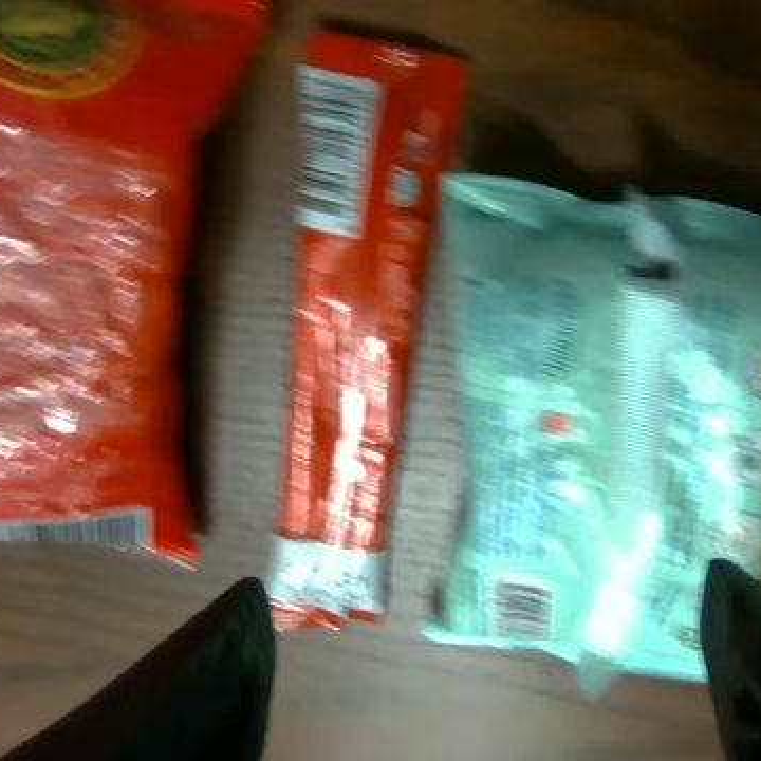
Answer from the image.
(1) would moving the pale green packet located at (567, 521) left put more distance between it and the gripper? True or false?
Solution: false
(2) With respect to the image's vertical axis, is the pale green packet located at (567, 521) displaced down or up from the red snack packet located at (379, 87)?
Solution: down
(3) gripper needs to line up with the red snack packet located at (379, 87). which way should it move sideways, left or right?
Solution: left
